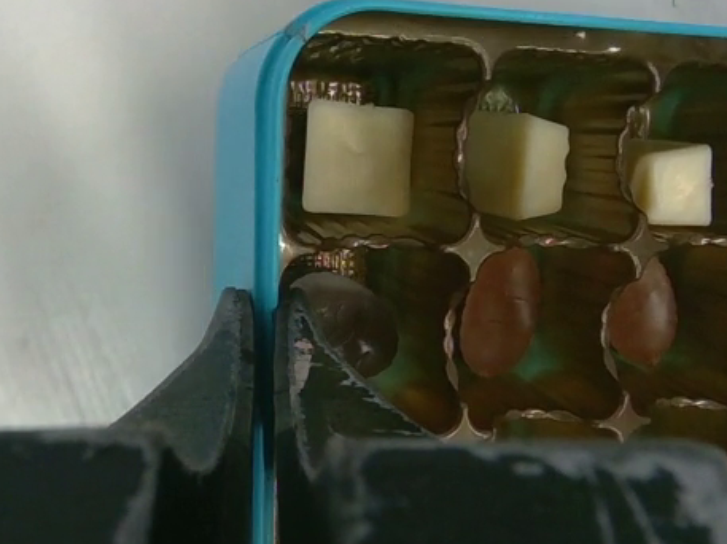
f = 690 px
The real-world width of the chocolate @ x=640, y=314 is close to 2.1 cm.
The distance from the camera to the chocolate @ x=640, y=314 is 17.9 cm.
